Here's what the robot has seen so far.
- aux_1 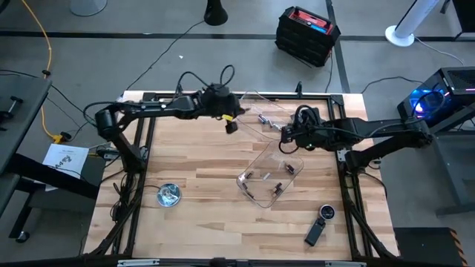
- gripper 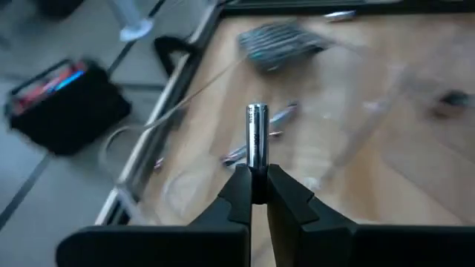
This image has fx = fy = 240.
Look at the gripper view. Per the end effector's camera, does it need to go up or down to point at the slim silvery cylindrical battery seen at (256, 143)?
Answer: up
